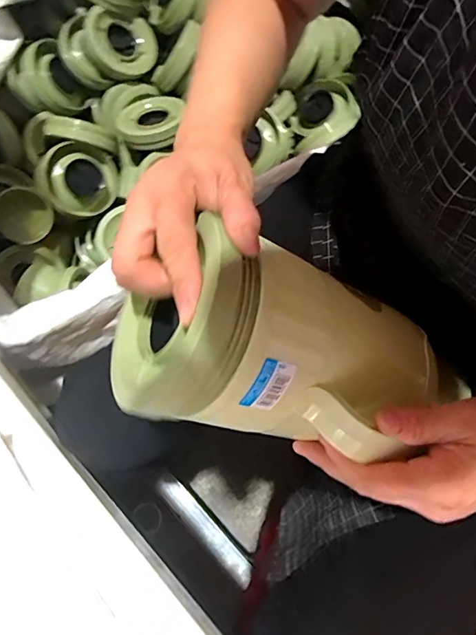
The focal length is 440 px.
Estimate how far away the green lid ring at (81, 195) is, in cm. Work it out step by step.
Edge pixels: (34, 179), (118, 179)
Physical size ≈ 15.9 cm
Size in pixels = 118 - 34 = 84 px
Distance from the camera = focal length · physical size / size in pixels = 440 · 15.9 / 84 = 83.3 cm
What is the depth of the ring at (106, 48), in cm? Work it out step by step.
Edge pixels: (84, 43), (157, 43)
Physical size ≈ 14.5 cm
Size in pixels = 157 - 84 = 73 px
Distance from the camera = focal length · physical size / size in pixels = 440 · 14.5 / 73 = 87.4 cm
